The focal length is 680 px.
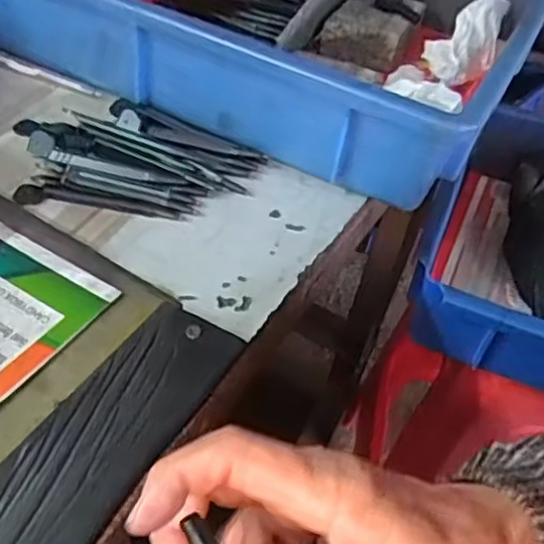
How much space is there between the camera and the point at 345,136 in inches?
16.14

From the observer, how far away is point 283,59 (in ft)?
1.311

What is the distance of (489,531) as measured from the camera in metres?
0.246

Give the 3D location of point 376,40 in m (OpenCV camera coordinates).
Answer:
(0.082, -0.183, 0.559)

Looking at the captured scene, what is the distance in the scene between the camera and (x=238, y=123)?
45.8cm

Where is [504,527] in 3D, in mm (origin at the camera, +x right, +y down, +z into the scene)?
(86, 95, 253)

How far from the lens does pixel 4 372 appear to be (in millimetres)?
305

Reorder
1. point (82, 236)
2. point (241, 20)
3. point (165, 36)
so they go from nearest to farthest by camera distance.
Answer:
point (82, 236), point (165, 36), point (241, 20)

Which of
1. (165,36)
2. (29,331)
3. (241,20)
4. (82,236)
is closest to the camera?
(29,331)

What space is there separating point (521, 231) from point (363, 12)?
0.224 meters

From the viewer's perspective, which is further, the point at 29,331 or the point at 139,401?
the point at 29,331

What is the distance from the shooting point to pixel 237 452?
217 mm

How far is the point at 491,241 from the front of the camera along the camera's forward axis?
64.1 cm

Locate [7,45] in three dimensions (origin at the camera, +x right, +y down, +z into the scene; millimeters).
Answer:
(-207, -176, 527)

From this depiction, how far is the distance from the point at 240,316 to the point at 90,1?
24.2 cm

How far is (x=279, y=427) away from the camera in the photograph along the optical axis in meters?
1.042

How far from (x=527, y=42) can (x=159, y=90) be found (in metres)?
0.237

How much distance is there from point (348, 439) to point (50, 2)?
2.643 feet

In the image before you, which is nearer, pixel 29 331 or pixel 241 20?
pixel 29 331

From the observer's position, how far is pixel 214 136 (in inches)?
18.24

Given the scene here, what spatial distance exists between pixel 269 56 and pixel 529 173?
331mm

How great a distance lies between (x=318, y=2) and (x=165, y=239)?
0.203 m

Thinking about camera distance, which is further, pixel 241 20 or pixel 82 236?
pixel 241 20
